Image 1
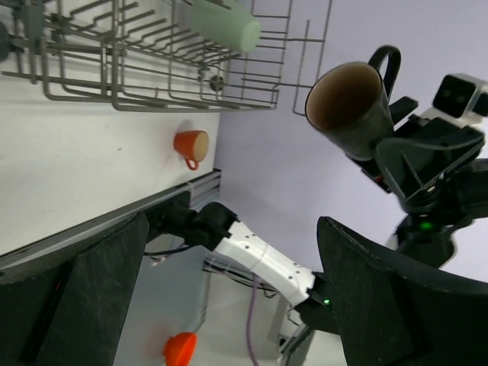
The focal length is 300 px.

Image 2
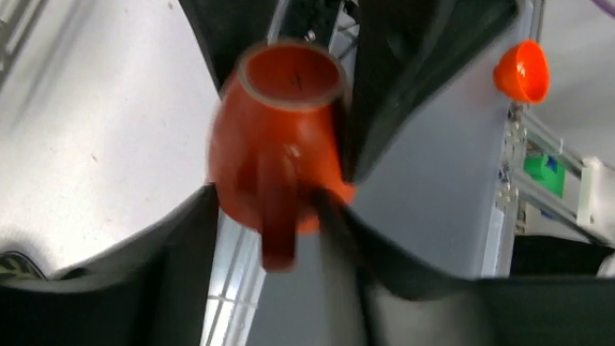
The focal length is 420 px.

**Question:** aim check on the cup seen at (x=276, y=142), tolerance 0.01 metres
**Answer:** No.

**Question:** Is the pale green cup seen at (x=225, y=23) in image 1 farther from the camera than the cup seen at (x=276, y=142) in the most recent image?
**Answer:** Yes.

